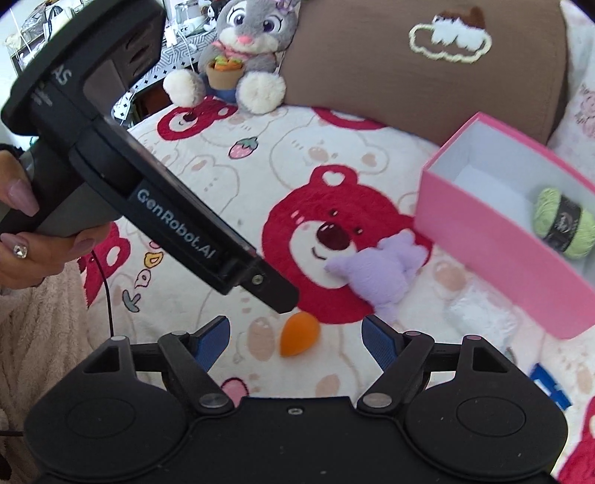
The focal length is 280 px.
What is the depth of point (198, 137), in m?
0.598
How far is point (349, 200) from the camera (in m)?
0.409
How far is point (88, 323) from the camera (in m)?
0.358
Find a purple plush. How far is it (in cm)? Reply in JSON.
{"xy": [383, 272], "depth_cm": 30.0}
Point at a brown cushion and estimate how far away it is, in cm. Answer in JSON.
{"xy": [428, 67], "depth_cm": 34.0}
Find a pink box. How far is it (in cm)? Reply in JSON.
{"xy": [495, 257], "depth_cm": 25.8}
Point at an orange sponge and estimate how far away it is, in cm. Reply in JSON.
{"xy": [299, 333], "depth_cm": 28.4}
